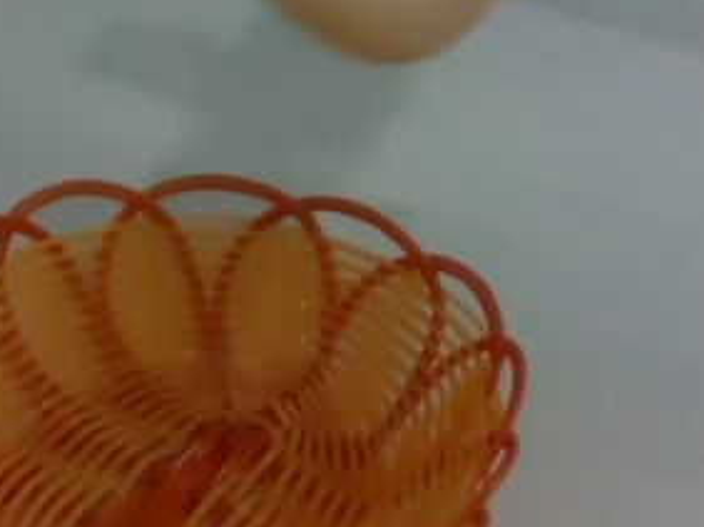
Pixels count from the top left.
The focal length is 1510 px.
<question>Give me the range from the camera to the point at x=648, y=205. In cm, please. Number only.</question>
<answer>50.6</answer>
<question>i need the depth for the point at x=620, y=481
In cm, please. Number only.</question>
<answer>38.7</answer>
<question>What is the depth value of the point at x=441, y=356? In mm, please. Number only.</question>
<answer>358</answer>
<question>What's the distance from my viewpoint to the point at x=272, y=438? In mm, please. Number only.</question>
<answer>349</answer>
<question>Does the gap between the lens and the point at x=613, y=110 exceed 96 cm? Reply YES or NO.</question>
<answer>NO.</answer>
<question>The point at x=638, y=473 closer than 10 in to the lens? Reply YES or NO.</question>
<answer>NO.</answer>
